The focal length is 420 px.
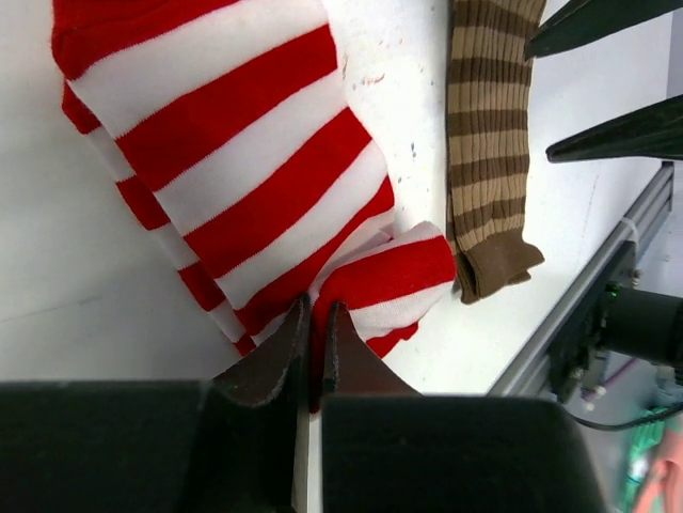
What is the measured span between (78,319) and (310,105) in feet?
0.312

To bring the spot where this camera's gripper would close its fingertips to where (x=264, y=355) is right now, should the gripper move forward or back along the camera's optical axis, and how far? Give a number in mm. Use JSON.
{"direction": "back", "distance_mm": 56}

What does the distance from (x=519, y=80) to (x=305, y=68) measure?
0.154m

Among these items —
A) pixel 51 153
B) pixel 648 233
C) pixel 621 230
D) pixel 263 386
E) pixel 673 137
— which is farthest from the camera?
pixel 648 233

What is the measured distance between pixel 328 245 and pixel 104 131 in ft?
0.248

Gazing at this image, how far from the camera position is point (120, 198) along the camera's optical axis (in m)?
0.113

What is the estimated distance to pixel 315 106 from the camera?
0.466 ft

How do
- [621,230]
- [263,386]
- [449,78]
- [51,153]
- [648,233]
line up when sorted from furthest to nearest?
[648,233] → [621,230] → [449,78] → [51,153] → [263,386]

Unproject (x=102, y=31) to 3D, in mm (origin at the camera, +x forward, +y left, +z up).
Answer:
(97, 56, 53)

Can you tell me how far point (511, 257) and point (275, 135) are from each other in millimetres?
171

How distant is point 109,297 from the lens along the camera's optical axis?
0.379 ft

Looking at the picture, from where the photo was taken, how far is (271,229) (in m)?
0.132

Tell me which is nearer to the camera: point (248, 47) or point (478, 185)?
point (248, 47)

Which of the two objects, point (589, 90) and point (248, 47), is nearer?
point (248, 47)

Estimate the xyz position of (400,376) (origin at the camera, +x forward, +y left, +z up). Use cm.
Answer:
(21.4, -3.1, -6.0)

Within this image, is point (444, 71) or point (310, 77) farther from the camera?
point (444, 71)

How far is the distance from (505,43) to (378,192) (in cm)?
12.6

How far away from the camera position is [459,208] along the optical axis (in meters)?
0.212

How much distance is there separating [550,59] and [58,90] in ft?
0.919

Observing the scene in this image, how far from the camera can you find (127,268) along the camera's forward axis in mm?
118

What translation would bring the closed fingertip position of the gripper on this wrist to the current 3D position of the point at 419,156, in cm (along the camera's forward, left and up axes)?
(4.7, -4.4, 6.6)

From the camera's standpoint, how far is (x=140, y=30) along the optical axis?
10.2 centimetres

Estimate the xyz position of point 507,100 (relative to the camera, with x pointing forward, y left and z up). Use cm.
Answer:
(22.8, -9.2, 8.7)

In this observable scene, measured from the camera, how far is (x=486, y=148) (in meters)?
0.217

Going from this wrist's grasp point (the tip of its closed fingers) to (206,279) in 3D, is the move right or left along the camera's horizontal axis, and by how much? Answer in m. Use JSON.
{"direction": "left", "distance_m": 0.036}

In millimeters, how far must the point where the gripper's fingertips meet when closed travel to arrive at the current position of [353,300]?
12

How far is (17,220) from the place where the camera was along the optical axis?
99 millimetres
